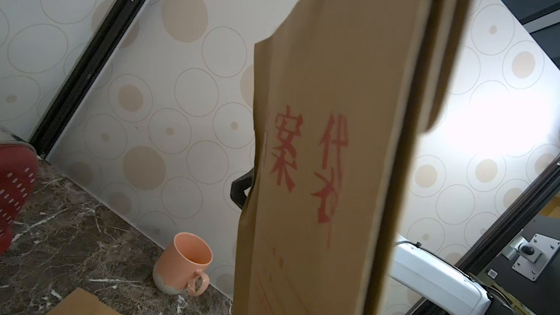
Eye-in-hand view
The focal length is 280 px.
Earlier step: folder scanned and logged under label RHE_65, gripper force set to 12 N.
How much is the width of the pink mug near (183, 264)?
approx. 10.7 cm
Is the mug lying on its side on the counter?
No, it's upright.
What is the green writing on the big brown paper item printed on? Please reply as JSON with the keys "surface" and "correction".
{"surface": "brown paper or card", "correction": "the writing is red, not green"}
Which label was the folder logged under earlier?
RHE_65
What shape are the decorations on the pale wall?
Circles
